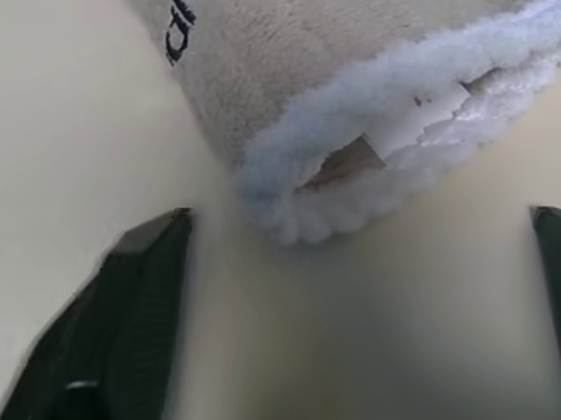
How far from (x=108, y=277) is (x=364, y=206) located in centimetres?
6.2

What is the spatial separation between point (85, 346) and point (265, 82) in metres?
0.068

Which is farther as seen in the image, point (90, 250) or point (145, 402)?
point (90, 250)

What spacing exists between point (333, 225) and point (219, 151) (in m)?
0.033

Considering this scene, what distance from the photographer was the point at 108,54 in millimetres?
178

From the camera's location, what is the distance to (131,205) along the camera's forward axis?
0.156 metres

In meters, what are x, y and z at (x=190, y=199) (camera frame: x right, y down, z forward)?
(-0.022, -0.003, 0.154)

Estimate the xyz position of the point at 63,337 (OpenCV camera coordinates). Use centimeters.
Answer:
(-3.0, 1.8, 8.7)

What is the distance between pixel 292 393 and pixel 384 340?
0.074ft

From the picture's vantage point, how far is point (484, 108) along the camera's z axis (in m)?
0.140

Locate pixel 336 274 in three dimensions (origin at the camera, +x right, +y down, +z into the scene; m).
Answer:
(0.013, 0.015, 0.139)

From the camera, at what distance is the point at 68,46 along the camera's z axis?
0.595 feet

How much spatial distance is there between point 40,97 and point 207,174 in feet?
0.191

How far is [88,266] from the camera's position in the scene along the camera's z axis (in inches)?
5.94

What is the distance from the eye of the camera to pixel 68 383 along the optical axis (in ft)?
0.262

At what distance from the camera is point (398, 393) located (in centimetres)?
12.6

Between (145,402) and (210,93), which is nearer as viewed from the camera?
(145,402)

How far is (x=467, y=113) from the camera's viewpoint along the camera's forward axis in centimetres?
13.9

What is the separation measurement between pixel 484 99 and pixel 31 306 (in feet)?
0.391

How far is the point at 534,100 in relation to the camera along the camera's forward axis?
14.6 centimetres
